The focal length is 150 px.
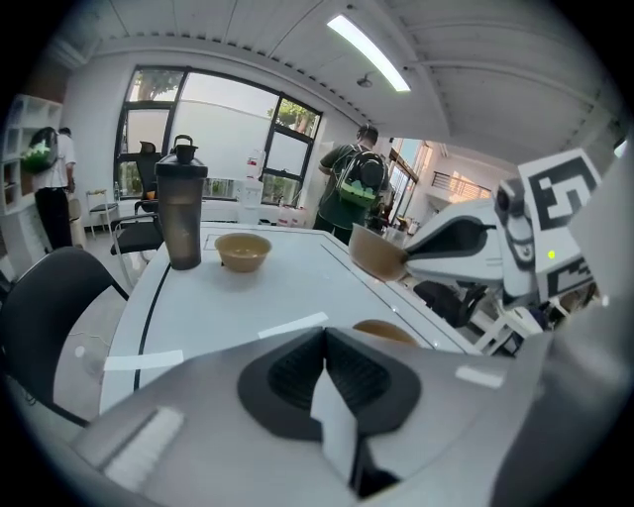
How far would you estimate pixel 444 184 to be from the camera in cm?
461.0

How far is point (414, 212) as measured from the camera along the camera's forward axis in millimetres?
5566

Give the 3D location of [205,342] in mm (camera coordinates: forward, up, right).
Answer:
(144, -115, -147)

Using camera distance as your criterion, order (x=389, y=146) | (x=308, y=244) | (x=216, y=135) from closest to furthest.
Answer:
(x=308, y=244) < (x=216, y=135) < (x=389, y=146)

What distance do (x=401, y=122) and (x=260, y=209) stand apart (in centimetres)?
352.0

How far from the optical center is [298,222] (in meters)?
3.029

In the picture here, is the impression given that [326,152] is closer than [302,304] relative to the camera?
No

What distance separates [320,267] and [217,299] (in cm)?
25.4

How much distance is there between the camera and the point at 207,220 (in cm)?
215.6

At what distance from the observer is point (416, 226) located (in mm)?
5666

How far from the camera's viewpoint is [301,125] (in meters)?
2.508

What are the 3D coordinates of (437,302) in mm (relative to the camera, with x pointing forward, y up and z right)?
(1050, -431, 992)

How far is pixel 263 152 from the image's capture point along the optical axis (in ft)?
6.378

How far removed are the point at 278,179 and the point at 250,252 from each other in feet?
10.202

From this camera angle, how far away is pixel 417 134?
2.221 metres

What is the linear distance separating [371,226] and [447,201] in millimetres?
3659

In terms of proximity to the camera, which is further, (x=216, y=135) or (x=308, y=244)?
(x=216, y=135)

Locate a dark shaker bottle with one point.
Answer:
(181, 212)
